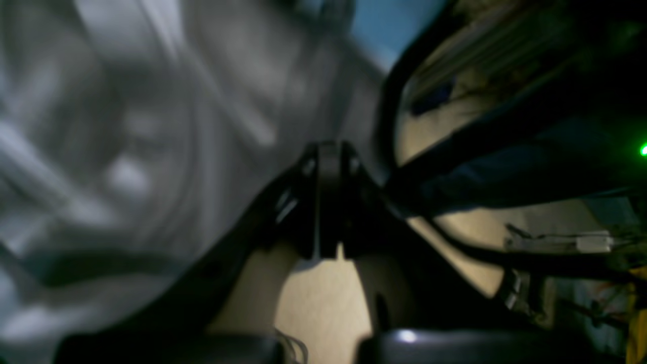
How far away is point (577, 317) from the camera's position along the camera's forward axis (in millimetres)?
1648

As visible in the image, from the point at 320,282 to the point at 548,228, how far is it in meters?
1.784

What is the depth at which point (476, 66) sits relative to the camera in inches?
25.60

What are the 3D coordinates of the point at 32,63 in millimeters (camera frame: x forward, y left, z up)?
(131, 146, 60)

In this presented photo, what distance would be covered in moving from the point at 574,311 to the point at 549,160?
5.691ft

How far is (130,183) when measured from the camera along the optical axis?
14.8 centimetres

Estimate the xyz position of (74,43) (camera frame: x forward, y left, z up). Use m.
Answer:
(0.143, 0.135, 0.075)

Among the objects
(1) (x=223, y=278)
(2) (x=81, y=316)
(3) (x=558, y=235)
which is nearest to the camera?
(1) (x=223, y=278)

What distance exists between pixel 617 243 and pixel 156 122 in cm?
177.8

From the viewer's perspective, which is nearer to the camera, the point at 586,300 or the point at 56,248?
the point at 56,248

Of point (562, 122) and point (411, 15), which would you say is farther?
point (562, 122)

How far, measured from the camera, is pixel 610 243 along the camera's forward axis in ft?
3.939

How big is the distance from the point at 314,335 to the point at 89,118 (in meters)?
0.921

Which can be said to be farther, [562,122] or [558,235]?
[558,235]

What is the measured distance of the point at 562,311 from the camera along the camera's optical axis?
159.8 centimetres

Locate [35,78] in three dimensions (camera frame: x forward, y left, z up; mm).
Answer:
(132, 144, 52)

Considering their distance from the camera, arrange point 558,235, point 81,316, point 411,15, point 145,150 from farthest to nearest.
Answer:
point 558,235 > point 411,15 > point 145,150 > point 81,316

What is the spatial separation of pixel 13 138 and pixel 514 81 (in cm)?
82.0

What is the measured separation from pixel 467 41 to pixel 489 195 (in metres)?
0.369

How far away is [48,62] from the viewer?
136 millimetres

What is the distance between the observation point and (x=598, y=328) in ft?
5.283

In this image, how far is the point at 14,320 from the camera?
104 millimetres

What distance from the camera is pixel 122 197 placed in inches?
5.70
